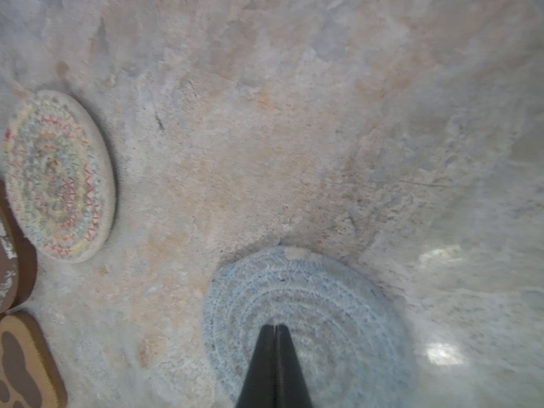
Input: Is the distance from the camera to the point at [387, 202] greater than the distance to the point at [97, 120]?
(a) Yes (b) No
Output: b
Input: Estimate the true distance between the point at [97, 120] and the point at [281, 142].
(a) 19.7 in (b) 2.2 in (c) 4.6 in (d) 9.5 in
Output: c
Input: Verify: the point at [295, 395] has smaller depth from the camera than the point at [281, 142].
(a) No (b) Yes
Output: b
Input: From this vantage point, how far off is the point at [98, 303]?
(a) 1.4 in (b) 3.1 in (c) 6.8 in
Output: c
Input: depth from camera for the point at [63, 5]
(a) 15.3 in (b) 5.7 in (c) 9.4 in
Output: b
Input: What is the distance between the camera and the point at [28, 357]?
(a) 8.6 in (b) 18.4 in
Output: a
